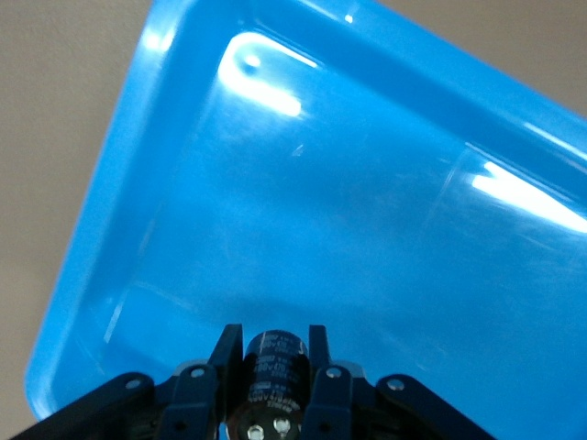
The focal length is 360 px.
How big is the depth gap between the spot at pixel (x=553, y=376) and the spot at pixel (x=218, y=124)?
About 0.028 meters.
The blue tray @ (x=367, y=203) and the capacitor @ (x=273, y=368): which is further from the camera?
The blue tray, it's more distant.
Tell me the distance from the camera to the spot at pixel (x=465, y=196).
Approximately 0.174 meters.
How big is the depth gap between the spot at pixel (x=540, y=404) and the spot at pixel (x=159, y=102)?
Approximately 0.057 meters.
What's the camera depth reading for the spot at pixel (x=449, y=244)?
I'd say 0.181 meters.
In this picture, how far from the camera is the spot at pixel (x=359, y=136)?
Roughly 0.169 meters.
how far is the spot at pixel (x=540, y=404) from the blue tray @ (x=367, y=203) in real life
Roughly 0.159 meters.
